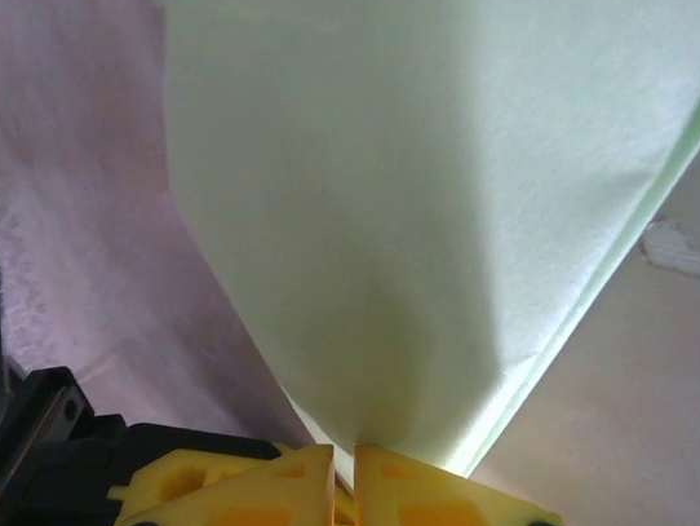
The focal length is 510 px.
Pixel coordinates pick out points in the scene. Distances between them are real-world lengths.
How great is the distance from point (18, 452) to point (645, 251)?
0.14 meters

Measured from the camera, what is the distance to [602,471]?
7.9 centimetres

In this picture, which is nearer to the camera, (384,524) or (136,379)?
(384,524)

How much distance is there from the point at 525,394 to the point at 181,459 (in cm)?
8.1

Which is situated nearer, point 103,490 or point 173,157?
point 103,490

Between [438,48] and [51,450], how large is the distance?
12.2 cm

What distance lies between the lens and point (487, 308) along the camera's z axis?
8.3 centimetres

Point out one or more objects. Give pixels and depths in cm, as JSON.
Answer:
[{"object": "broad sheet", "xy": [446, 157], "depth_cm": 8.0}]

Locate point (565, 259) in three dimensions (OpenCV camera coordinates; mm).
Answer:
(30, -1, 72)

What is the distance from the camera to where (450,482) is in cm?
7.3

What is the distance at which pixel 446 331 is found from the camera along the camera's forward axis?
0.09 metres

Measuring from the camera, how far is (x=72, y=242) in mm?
206

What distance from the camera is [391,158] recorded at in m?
0.09

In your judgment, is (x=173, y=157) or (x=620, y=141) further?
(x=173, y=157)

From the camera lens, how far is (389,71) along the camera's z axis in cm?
8.2

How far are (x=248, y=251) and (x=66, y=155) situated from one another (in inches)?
4.05

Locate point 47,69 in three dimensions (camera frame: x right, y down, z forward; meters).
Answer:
(-0.101, -0.065, 0.169)

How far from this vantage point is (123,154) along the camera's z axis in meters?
0.15
